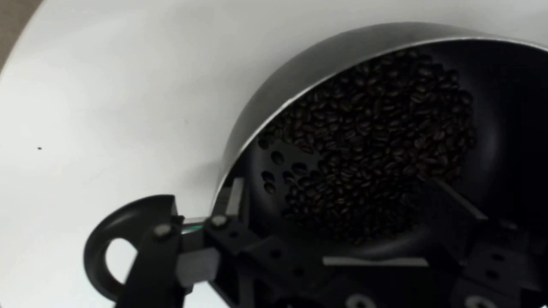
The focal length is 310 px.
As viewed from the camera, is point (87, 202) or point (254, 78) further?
point (87, 202)

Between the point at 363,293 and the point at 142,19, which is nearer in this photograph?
the point at 363,293

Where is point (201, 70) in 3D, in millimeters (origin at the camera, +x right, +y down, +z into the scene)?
(-55, -63, 238)

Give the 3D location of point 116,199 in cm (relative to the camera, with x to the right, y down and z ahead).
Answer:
(-14.4, 4.1, 28.9)

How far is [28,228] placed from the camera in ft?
0.981

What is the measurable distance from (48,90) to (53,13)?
0.191ft

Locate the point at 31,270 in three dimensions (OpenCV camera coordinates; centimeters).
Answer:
(-25.1, 12.1, 32.6)

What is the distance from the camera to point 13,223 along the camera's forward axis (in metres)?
0.295

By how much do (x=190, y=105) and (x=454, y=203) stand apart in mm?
194

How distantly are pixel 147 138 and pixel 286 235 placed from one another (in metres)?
0.140

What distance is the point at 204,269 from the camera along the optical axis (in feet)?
0.370

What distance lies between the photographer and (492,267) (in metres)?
0.088

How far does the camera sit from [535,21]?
233mm

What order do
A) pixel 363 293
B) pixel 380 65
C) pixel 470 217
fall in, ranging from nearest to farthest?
pixel 363 293, pixel 470 217, pixel 380 65

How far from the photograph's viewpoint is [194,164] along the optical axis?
10.88 inches

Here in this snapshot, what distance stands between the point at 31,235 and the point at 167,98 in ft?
0.661

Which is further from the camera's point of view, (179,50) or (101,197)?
(101,197)

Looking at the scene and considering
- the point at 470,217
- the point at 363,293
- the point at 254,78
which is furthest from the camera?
the point at 254,78

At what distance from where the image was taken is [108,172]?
0.275m

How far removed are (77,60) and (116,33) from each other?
37 mm

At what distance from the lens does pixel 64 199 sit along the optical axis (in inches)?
11.23

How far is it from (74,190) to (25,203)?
1.92 inches

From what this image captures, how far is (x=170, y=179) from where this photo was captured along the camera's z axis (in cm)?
28.2
